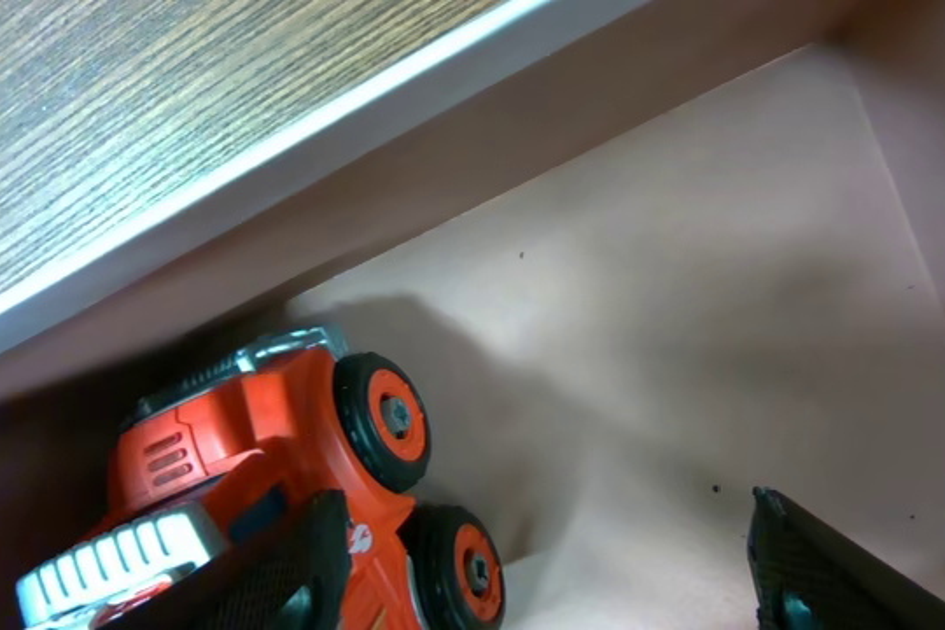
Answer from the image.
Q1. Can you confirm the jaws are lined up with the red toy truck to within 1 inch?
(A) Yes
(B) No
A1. (B) No

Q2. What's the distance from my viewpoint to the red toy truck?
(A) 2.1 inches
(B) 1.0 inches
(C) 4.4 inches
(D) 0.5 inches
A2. (C) 4.4 inches

